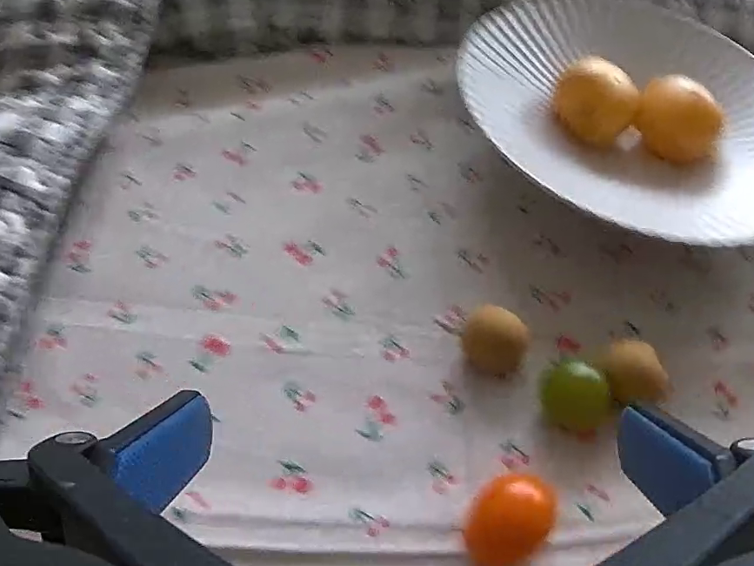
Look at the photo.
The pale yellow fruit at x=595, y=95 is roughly 45 mm across.
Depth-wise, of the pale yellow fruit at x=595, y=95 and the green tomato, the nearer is the green tomato.
